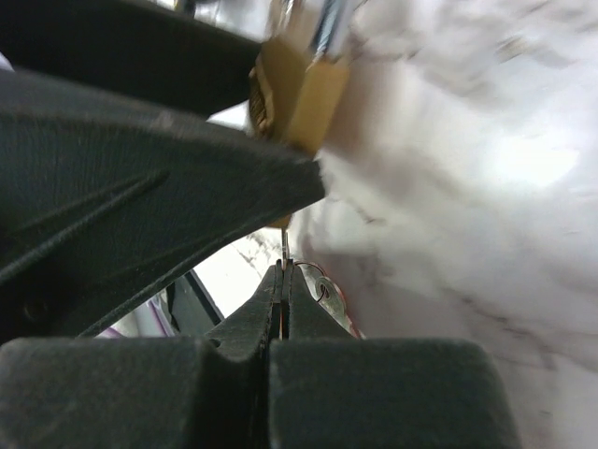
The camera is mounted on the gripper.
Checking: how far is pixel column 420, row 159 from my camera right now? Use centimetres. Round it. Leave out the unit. 10
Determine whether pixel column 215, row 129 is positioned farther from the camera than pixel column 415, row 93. no
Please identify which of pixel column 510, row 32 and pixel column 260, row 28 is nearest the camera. pixel column 510, row 32
